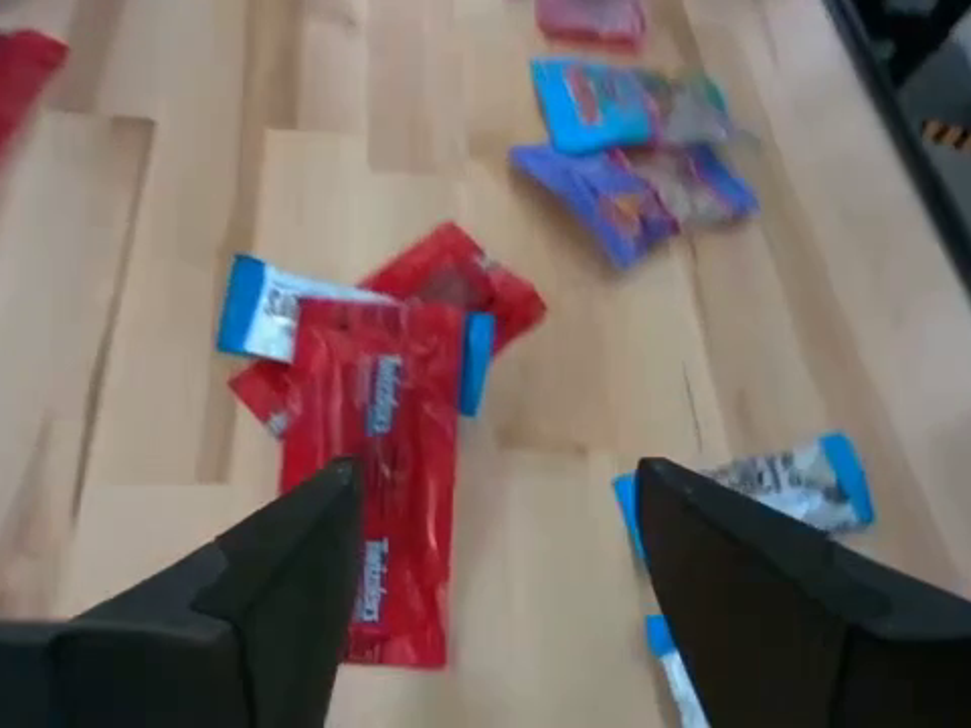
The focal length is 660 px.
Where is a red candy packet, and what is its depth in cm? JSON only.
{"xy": [377, 352], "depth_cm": 21.0}
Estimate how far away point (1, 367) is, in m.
0.212
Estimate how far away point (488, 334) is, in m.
0.215
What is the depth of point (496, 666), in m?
0.196
